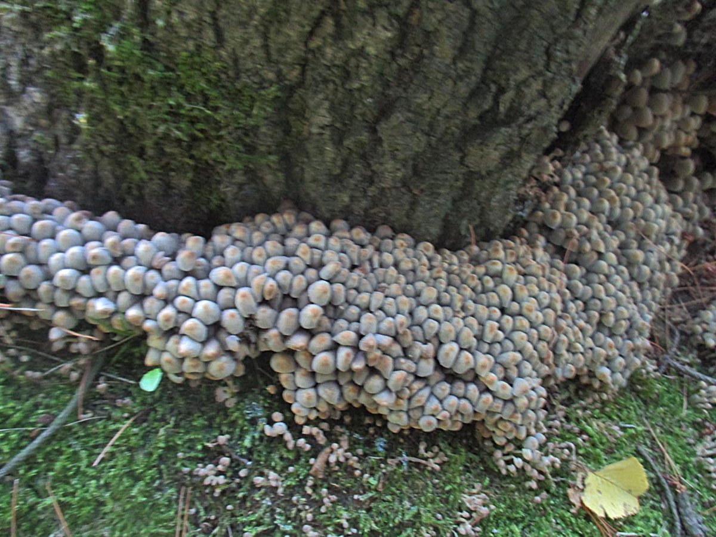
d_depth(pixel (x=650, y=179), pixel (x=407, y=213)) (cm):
12.7
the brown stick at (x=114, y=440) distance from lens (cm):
53.8
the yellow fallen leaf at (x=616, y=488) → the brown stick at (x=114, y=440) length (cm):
35.8
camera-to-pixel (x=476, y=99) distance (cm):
54.0
